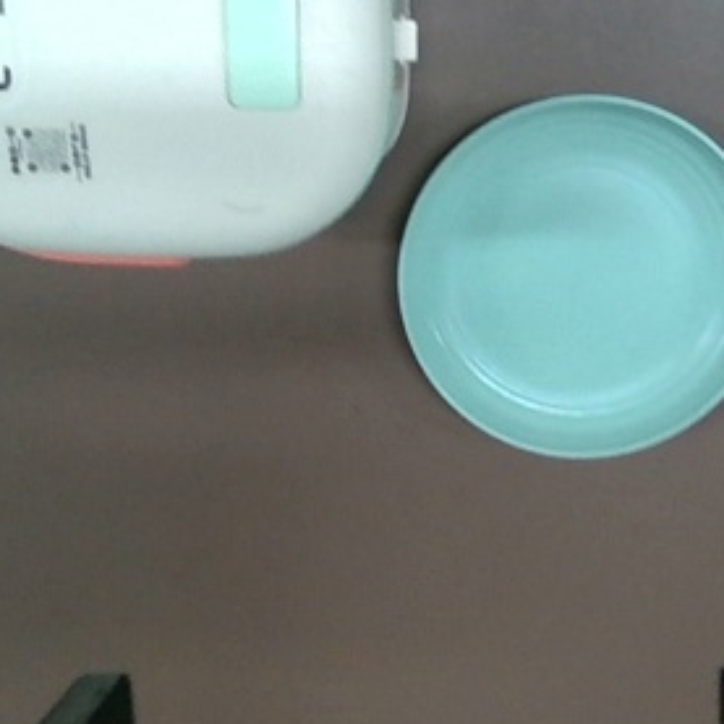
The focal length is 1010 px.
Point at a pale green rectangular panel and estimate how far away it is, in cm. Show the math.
Location: (260, 40)
Edge pixels: (226, 44), (299, 41)
Apparent span = √((299 - 226)² + (44 - 41)²) = 73 px
Physical span ≈ 2.5 cm
Depth = focal length · physical span / apparent span = 1010 · 2.5 / 73 = 34.6 cm
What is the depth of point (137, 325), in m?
0.567
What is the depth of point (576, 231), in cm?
54.5
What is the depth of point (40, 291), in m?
0.563
